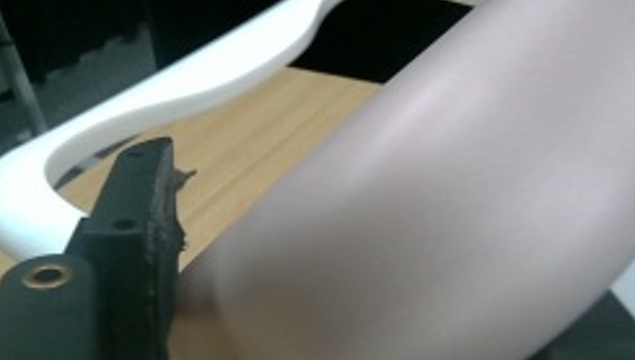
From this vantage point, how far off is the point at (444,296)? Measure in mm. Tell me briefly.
Estimated at 67 mm.

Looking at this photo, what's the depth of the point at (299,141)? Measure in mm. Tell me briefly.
552 mm or so.

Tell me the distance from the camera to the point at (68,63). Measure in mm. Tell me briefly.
Roughly 2307 mm.

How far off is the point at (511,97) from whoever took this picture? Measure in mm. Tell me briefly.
Close to 73 mm.

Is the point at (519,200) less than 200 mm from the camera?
yep

